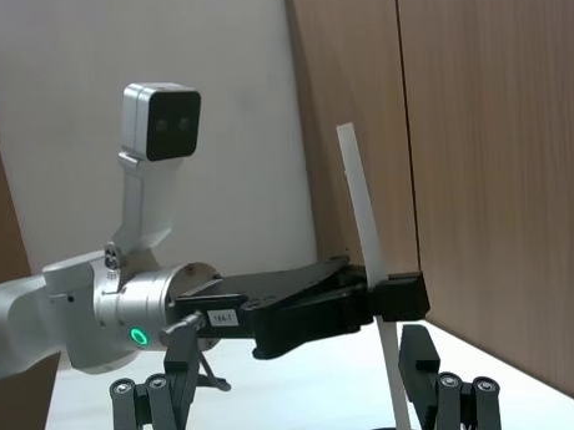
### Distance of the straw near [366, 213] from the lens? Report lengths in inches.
Approx. 8.9 inches.

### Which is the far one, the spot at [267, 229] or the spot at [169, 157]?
The spot at [267, 229].

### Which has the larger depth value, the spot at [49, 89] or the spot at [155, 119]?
The spot at [49, 89].

